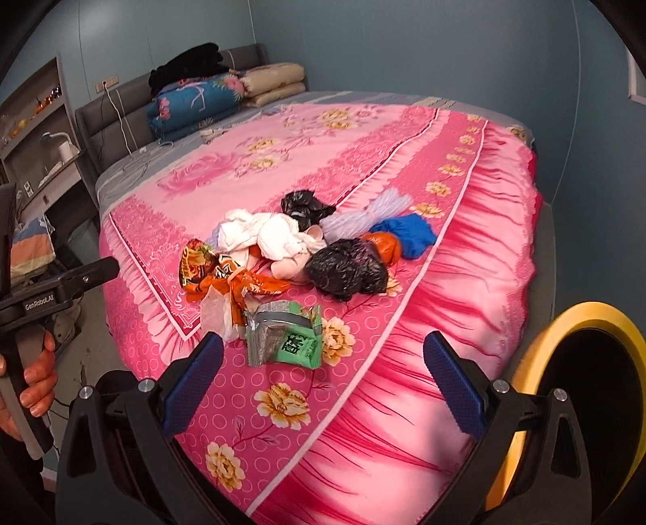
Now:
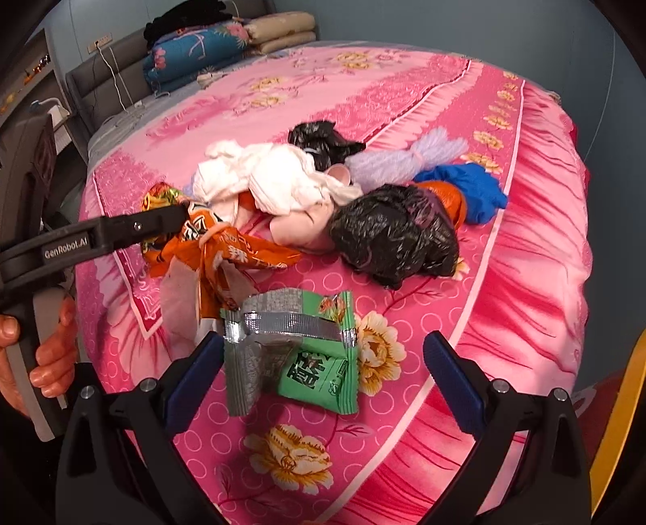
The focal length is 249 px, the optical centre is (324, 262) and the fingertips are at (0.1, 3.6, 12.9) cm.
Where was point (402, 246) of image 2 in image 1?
[345, 275]
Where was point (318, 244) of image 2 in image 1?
[301, 278]
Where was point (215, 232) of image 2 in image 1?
[237, 273]
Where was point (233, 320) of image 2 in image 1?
[251, 319]
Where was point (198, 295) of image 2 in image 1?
[229, 310]
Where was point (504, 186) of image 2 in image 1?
[441, 227]
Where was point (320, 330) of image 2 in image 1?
[301, 323]
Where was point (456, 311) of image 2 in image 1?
[389, 315]
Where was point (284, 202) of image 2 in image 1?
[279, 253]
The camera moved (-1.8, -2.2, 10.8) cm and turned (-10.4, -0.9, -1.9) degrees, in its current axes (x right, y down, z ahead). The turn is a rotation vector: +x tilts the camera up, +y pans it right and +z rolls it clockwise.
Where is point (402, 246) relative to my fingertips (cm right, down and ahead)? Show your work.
Same point in image 1: (345, 275)
Lens distortion: small
With the camera's turn undone = (345, 275) rotated by (10.4, 0.9, 1.9) degrees = (349, 230)
Parallax in x = 349 - 402 = -53 px
Pixels from centre = 349 - 324 = 25 px
Depth = (focal length · move right - pixels from centre · move ahead) / parallax = (249 · (-1.8) - 25 · 10.8) / (-53) = (-448.2 - 270) / (-53) = -718.2 / (-53) = 13.6 cm
Right of the camera ≈ 4.4 cm
Down from the camera ≈ -0.9 cm
From the fingertips = (right, down, depth) - fingertips = (4.4, -0.9, 13.6) - (0.1, 3.6, 12.9) = (4.3, -4.5, 0.7) cm
Between the fingers? no
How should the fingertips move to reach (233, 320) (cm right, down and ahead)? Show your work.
Same point in image 1: (251, 319)
Lens distortion: small
With the camera's turn undone = (251, 319) rotated by (10.4, 0.9, 1.9) degrees = (256, 270)
Parallax in y = 270 - 320 = -50 px
Pixels from centre = 270 - 262 = 8 px
Depth = (focal length · move down - pixels from centre · move ahead) / parallax = (249 · (-2.2) - 8 · 10.8) / (-50) = (-547.8 - 86.4) / (-50) = -634.2 / (-50) = 12.7 cm
Right of the camera ≈ -5.0 cm
Down from the camera ≈ 3.2 cm
From the fingertips = (right, down, depth) - fingertips = (-5.0, 3.2, 12.7) - (0.1, 3.6, 12.9) = (-5.1, -0.4, -0.2) cm
Between the fingers? no
